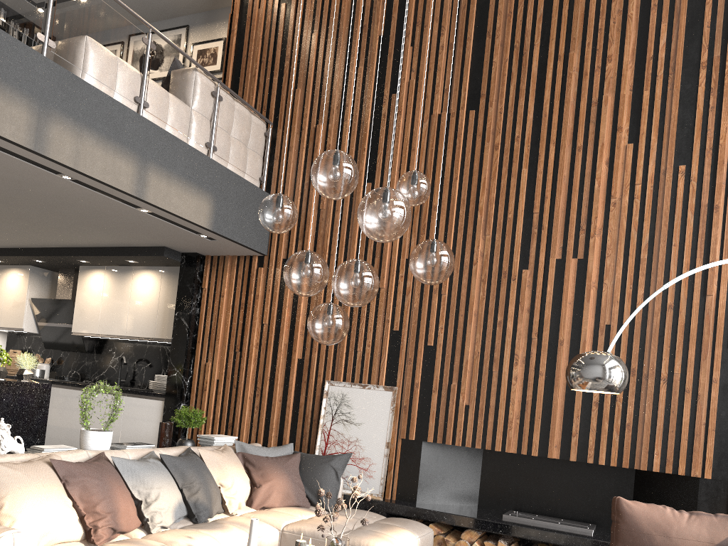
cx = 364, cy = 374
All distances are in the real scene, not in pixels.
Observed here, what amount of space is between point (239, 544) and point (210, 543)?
247 millimetres

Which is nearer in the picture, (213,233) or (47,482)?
(47,482)

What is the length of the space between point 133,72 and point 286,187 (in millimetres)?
1864

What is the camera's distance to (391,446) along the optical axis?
5.52 meters

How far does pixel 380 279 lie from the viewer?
18.6ft

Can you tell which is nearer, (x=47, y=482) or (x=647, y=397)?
(x=47, y=482)

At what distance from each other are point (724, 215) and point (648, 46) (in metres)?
1.48

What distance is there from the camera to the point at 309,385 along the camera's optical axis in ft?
19.4

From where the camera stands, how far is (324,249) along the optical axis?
5.95 metres

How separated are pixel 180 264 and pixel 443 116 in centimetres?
303

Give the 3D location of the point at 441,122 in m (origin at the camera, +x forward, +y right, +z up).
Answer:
(5.55, 0.69, 2.25)

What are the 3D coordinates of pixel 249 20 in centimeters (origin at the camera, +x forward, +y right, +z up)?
(656, -121, 372)

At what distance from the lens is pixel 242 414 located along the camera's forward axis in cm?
624

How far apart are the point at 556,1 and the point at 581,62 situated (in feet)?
1.99

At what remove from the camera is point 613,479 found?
5183 millimetres

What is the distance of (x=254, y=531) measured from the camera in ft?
8.94

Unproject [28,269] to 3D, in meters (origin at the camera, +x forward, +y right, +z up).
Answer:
(7.81, -4.21, 1.32)

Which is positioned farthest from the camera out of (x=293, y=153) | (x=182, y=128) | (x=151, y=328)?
(x=151, y=328)

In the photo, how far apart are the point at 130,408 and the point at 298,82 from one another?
3.81 meters

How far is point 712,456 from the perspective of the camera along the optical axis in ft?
14.7

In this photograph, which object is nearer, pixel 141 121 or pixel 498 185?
pixel 141 121

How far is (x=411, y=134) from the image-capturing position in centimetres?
570

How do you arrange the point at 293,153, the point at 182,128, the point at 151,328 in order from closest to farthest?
the point at 182,128
the point at 293,153
the point at 151,328
